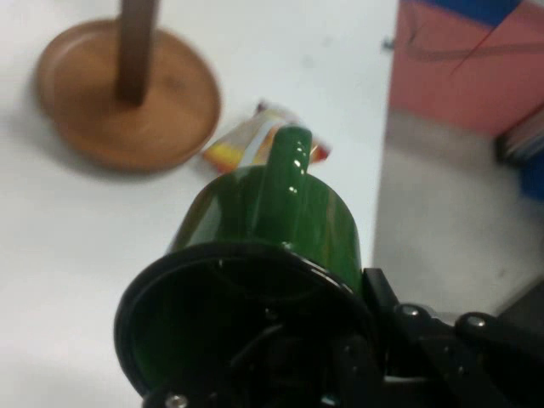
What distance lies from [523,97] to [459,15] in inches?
12.93

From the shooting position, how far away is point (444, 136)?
1348mm

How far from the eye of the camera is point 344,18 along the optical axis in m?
0.577

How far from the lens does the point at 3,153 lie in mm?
398

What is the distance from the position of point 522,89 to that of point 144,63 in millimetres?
1074

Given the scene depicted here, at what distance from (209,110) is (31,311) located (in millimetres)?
218

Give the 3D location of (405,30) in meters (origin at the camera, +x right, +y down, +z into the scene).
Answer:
(0.277, -0.360, 1.074)

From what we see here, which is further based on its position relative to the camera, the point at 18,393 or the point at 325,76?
the point at 325,76

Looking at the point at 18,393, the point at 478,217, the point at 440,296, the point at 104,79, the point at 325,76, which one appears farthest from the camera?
the point at 478,217

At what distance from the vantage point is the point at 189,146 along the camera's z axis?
1.442 ft

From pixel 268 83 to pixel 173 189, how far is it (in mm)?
153

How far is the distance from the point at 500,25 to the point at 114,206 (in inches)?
36.49

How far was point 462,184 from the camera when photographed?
4.259 ft

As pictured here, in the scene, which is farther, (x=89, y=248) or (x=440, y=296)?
(x=440, y=296)

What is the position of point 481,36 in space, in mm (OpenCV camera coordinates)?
(431, -344, 1070)

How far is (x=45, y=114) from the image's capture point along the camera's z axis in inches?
16.59

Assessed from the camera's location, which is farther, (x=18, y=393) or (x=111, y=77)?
(x=111, y=77)

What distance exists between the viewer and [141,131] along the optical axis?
0.433 m

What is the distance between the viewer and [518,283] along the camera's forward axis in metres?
1.230

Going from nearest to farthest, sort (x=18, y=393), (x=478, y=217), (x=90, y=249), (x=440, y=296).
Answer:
(x=18, y=393)
(x=90, y=249)
(x=440, y=296)
(x=478, y=217)

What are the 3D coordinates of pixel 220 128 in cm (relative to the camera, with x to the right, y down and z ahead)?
(-4.7, -6.8, 46.8)

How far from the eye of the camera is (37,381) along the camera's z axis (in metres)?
0.344

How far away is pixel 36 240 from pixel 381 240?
891 millimetres
